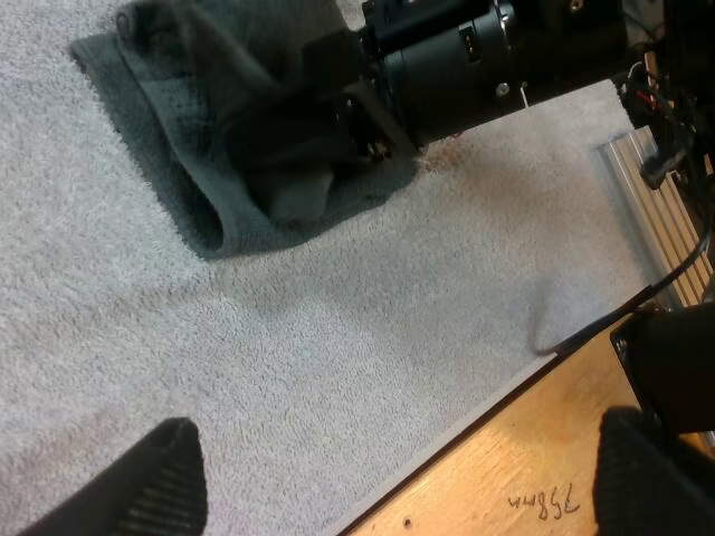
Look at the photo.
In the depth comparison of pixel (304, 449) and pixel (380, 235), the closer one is pixel (304, 449).
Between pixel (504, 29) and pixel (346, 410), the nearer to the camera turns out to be pixel (504, 29).
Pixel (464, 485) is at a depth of 39.6 centimetres.
